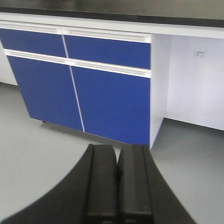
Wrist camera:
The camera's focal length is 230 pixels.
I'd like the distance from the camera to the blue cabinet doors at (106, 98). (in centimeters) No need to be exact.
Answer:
105
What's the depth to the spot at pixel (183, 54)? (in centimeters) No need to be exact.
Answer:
112
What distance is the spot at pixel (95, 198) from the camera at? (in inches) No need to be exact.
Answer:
3
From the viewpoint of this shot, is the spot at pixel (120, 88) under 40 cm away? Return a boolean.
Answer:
false
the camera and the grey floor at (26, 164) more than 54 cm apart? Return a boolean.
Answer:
true
